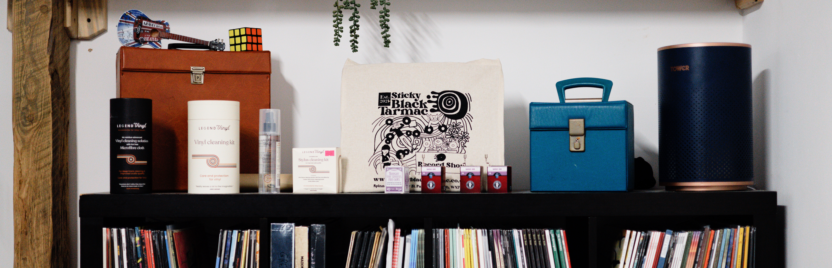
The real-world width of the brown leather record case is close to 12.4 inches.
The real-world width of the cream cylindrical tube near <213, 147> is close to 3.9 inches.
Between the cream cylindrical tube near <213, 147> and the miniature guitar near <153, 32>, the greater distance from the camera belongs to the miniature guitar.
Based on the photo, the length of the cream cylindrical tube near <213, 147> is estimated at 7.0 inches.
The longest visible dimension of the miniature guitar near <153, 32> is 10.2 inches.
